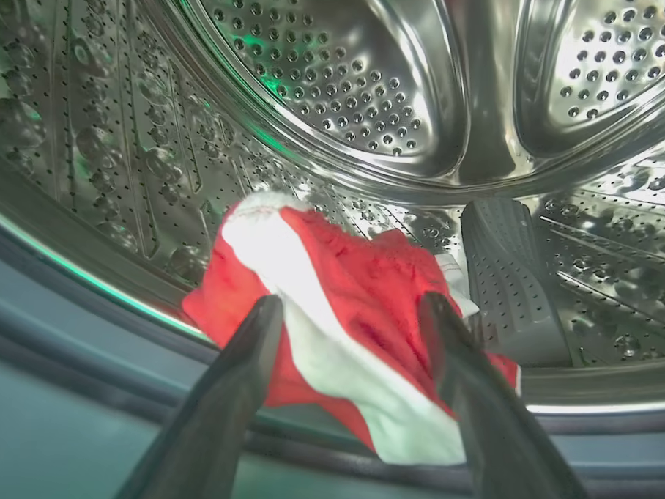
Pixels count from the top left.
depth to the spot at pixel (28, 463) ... 4.2 inches
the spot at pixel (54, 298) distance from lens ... 5.4 inches
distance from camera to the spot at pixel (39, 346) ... 4.9 inches
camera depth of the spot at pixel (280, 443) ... 5.4 inches
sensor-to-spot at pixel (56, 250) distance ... 5.7 inches
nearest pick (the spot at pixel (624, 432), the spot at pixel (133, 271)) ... The spot at pixel (624, 432)
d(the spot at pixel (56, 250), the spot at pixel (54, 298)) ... 0.8 inches
